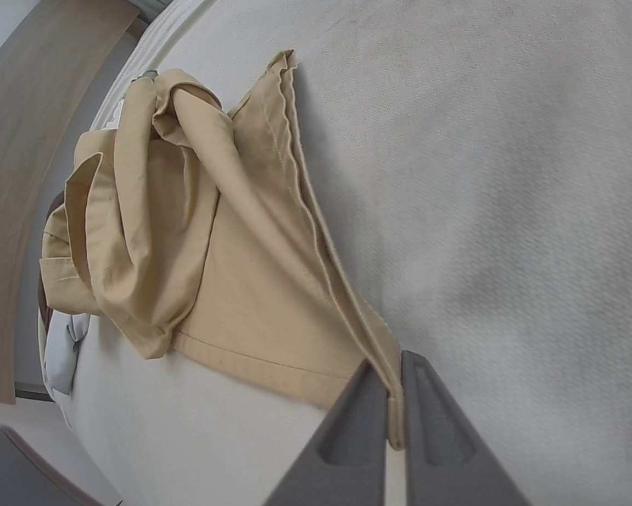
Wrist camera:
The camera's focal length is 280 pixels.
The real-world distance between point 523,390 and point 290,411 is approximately 101 millimeters.
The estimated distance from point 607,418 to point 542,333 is 39 millimeters.
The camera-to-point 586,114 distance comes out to 68 millimeters.
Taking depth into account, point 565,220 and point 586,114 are 47 millimeters apart.
